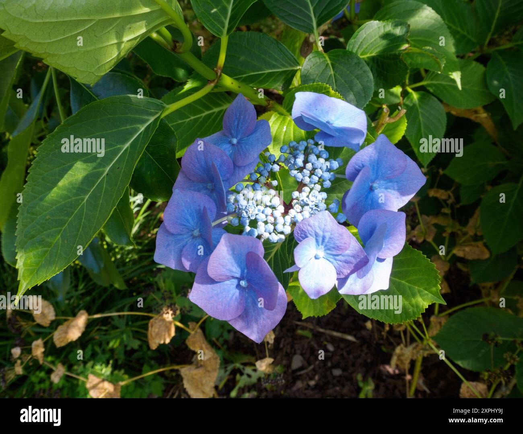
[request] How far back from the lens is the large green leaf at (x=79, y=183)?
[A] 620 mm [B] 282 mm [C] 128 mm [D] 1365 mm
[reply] B
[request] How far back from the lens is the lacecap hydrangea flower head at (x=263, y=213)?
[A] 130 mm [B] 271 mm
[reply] B
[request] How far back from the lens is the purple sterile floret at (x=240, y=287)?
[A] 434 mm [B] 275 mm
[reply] B
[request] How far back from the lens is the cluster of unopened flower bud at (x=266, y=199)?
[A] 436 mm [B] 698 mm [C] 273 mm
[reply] C
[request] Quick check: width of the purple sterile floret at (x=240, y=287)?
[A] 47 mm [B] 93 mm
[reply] A
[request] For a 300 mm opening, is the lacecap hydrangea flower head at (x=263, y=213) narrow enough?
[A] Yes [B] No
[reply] A
